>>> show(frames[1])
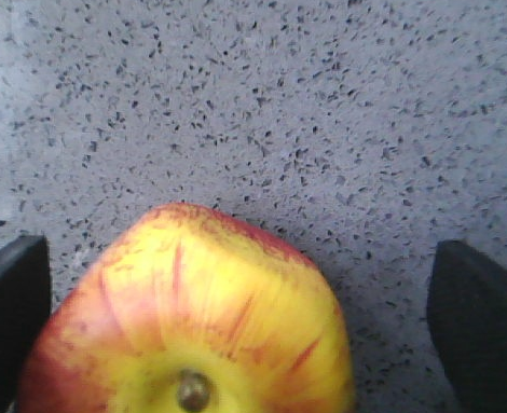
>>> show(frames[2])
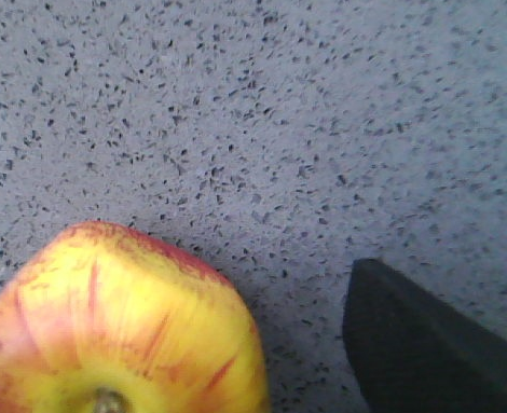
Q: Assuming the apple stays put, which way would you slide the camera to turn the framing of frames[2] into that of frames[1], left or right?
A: Left.
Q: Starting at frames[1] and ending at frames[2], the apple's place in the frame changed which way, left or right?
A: Left.
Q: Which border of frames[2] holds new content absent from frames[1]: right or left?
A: Right.
